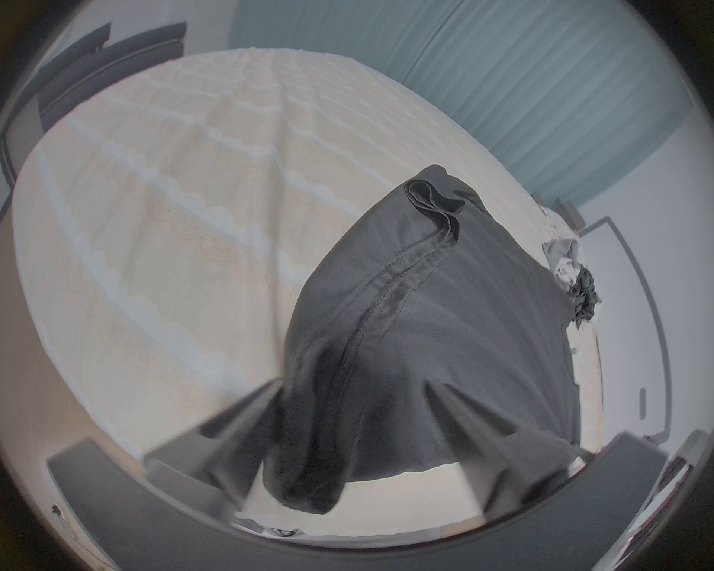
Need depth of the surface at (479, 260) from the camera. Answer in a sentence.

In camera coordinates, the surface at (479, 260) has a depth of 223 mm.

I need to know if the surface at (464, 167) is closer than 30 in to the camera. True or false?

true

